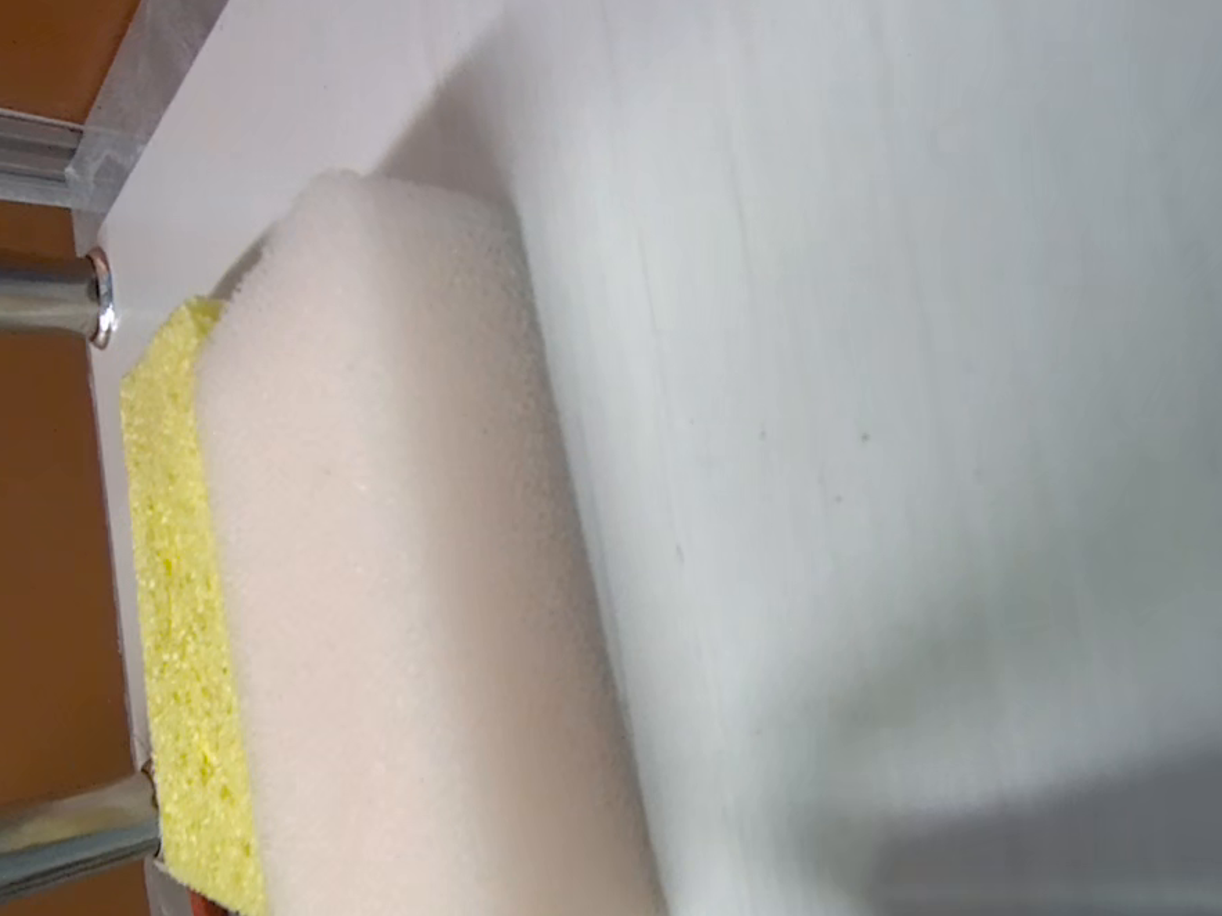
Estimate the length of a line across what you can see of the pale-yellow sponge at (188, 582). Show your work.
Physical size ~ 12.4 cm
Edges: (168, 319), (213, 899)
Apparent size = sqrt((213 - 168)**2 + (899 - 319)**2) = 582 px
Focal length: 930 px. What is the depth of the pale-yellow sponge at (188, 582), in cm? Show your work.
Depth = focal length * physical size / apparent size = 930 * 12.4 / 582 = 19.8 cm
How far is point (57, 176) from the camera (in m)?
0.648
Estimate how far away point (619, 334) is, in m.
0.125
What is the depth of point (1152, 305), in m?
0.077
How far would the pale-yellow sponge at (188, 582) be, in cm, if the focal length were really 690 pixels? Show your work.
Depth = focal length * physical size / apparent size = 690 * 12.4 / 582 = 14.7 cm
